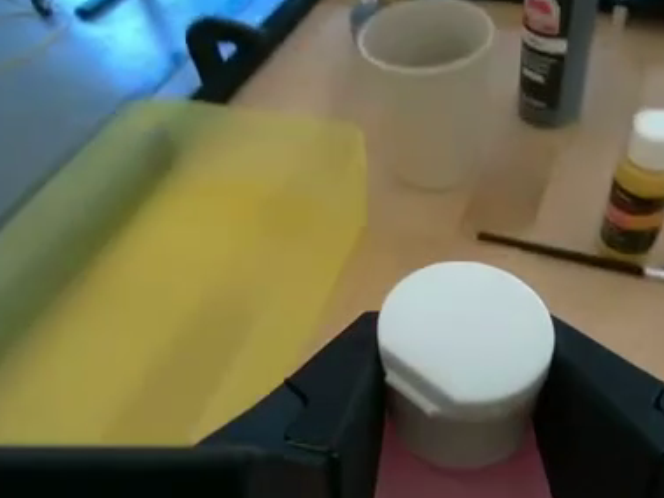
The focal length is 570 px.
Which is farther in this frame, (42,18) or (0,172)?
(42,18)

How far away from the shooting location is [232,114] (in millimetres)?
397

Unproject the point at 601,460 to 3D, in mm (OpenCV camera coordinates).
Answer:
(34, 27, 68)

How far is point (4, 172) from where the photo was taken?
79.19 inches

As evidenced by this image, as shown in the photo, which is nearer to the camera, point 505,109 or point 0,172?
point 505,109

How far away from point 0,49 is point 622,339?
2904 mm

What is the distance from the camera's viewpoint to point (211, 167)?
438mm

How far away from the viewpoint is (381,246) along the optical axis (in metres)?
0.38

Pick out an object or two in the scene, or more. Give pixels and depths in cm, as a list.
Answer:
- white cap (461,339): 8.5 cm

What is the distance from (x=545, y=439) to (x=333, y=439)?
0.143ft

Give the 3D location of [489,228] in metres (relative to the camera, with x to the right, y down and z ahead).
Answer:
(0.107, -0.013, 0.372)

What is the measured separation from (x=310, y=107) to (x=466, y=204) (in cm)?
17.9

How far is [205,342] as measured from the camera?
0.36m

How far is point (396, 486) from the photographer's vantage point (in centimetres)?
9.4

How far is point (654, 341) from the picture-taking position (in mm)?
299

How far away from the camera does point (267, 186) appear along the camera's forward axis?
1.407 ft

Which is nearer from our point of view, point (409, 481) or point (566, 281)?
point (409, 481)

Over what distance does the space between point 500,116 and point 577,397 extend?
0.40 m
